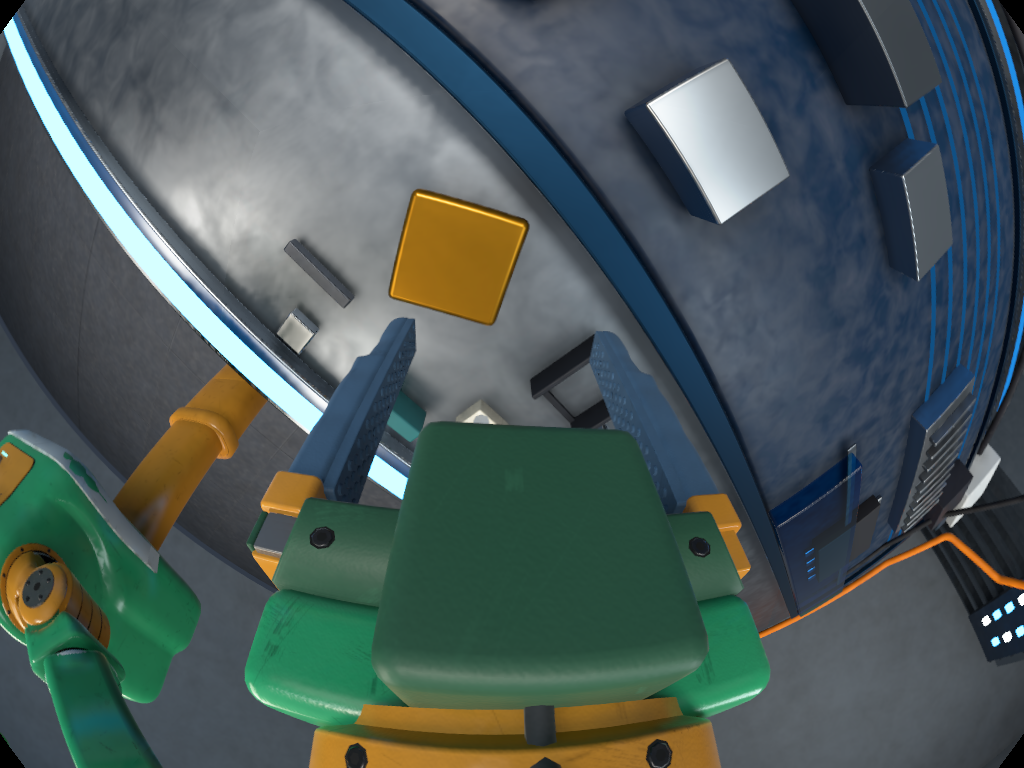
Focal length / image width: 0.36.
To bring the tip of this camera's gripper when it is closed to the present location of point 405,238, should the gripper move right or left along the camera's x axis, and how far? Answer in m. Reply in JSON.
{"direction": "left", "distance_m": 0.074}

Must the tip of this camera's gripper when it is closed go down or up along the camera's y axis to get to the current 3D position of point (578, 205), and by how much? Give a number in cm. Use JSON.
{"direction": "up", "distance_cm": 10.7}

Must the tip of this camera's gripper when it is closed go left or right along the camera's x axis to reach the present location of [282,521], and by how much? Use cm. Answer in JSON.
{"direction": "left", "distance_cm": 4.4}

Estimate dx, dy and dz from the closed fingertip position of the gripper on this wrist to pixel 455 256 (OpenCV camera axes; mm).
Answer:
(-38, -73, 93)

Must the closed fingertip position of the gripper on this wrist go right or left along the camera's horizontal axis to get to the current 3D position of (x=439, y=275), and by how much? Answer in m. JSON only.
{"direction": "left", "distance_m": 0.051}

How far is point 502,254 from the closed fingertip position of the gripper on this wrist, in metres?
0.12

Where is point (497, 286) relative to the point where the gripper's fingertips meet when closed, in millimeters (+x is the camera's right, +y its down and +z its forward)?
(-8, -53, 106)

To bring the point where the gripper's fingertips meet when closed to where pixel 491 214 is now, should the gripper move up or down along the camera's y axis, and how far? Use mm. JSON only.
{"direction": "up", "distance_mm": 99}

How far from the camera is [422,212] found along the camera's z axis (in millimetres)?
241

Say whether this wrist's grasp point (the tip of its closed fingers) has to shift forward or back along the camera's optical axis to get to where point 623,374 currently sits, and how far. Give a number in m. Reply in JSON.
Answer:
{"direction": "back", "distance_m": 0.035}

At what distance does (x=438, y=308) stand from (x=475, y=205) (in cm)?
8.4

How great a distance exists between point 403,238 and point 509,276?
0.276ft

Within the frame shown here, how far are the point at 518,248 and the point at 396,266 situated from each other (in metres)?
0.09

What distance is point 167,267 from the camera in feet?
0.89

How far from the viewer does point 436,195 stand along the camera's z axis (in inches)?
9.32

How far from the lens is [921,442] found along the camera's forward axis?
1.244 ft

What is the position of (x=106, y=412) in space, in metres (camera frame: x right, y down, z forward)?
(-2.885, 0.203, 1.517)

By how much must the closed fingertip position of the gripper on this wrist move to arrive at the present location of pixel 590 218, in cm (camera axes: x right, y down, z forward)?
(6.0, -10.0, 8.0)

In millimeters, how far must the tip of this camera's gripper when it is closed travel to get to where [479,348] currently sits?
210

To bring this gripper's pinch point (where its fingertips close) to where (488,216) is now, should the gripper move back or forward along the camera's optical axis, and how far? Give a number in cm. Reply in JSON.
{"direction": "forward", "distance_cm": 7.7}
